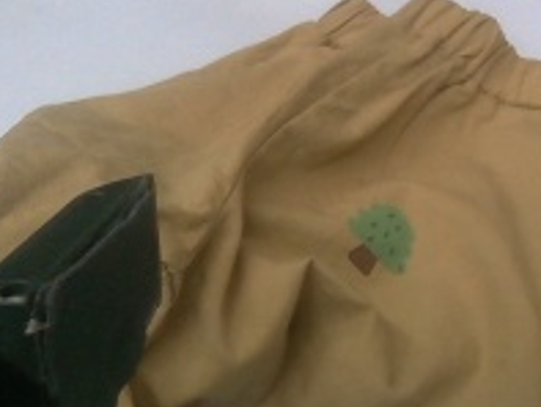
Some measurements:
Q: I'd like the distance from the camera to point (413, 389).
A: 19 centimeters
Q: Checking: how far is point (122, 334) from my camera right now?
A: 8 centimeters
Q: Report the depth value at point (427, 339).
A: 20 centimeters
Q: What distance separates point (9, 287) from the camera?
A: 7 centimeters
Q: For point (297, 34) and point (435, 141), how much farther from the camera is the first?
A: 8 centimeters
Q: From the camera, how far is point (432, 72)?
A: 29 centimeters
